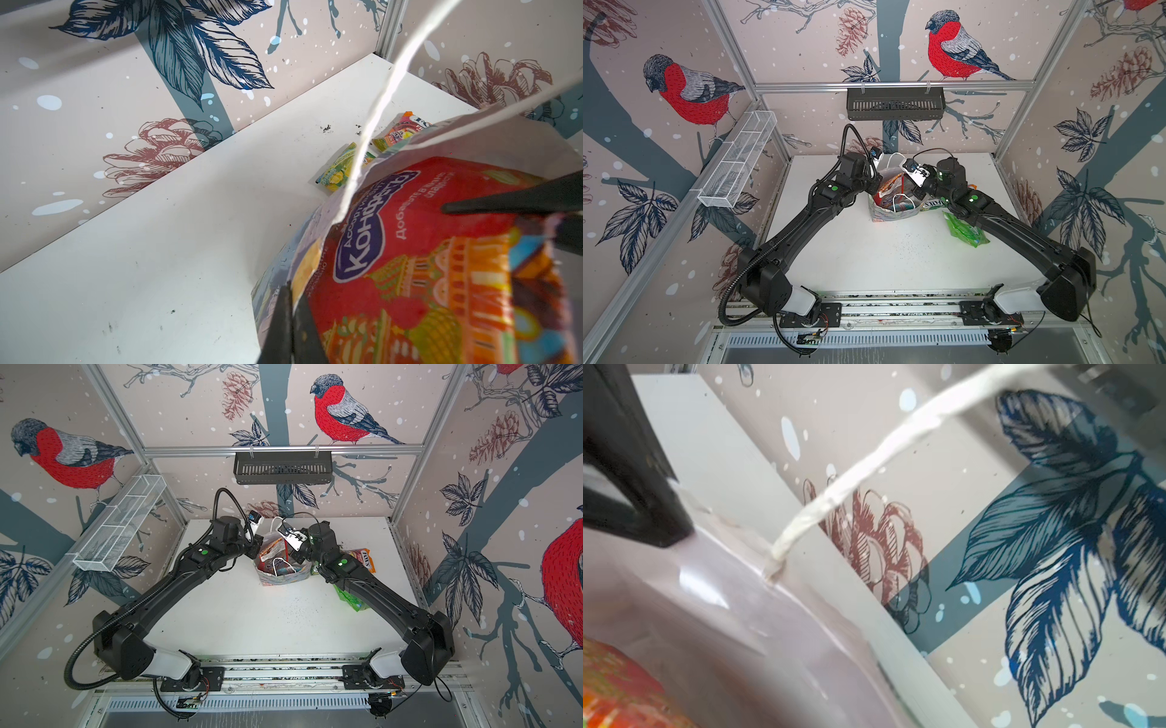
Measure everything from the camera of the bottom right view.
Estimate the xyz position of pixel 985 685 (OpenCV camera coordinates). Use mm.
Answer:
(137, 172, 545)

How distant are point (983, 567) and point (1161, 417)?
0.27 metres

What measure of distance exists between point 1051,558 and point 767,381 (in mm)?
459

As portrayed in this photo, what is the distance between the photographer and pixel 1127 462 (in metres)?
0.43

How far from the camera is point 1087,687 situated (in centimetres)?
48.8

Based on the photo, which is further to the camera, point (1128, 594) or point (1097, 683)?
point (1097, 683)

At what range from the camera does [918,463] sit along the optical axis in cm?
53.3

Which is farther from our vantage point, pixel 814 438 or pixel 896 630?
pixel 814 438

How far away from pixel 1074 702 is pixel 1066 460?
0.25 metres

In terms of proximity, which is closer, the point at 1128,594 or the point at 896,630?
the point at 1128,594

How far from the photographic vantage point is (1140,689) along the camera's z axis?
0.46 m

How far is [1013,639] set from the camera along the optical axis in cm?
51.7

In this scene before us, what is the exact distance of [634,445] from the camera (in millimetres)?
92

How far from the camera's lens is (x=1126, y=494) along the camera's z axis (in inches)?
17.20

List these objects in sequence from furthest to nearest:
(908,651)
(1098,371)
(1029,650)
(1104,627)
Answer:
(908,651) → (1029,650) → (1104,627) → (1098,371)

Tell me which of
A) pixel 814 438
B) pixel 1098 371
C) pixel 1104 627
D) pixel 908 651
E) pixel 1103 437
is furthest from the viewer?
pixel 814 438

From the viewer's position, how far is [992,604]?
20.56 inches

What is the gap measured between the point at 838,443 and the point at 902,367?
0.12 m

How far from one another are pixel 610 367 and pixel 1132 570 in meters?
0.47

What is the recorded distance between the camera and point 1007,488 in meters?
0.49

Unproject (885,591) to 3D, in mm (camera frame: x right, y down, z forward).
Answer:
(11, 65, 595)

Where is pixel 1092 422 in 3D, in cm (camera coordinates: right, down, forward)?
(19.2, -10.2, 43.9)

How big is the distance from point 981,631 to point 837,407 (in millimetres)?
339
